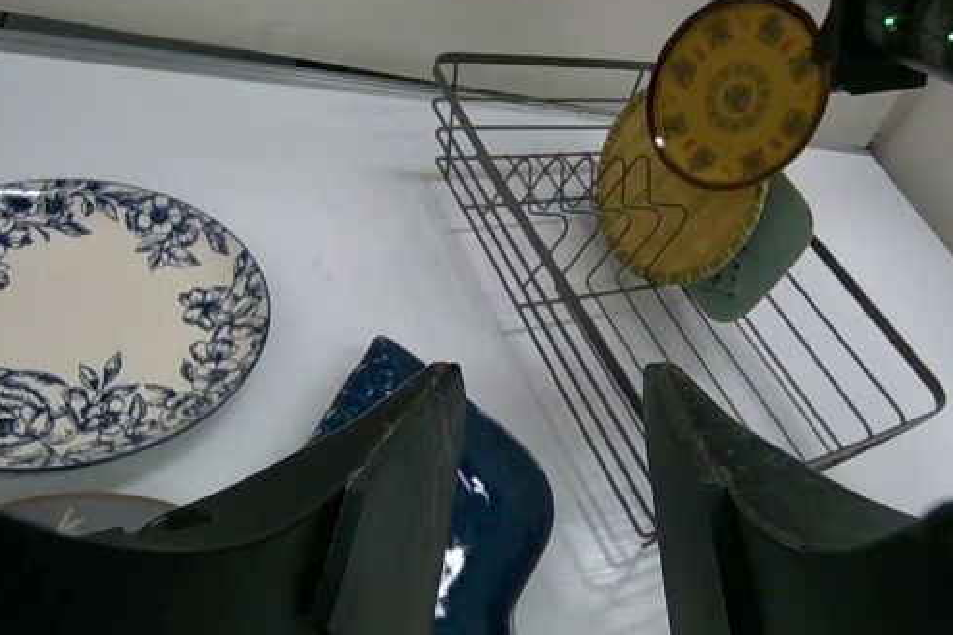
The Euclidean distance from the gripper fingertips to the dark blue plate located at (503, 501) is 312 mm.
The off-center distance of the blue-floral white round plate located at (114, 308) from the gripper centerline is 279 mm to the left.
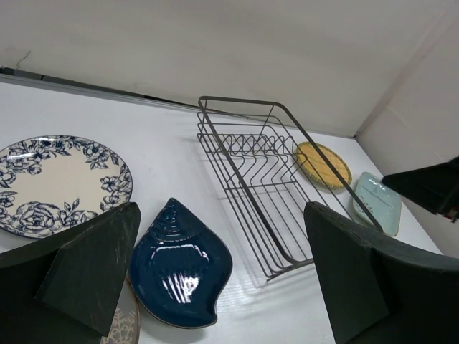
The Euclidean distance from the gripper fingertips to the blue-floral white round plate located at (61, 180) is 420 mm.
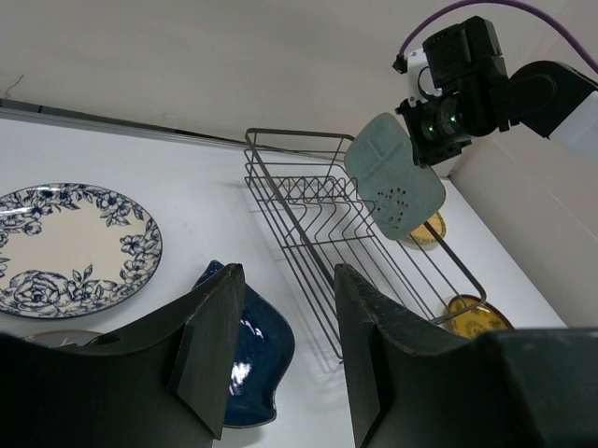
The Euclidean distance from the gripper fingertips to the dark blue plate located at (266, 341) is 318 mm.
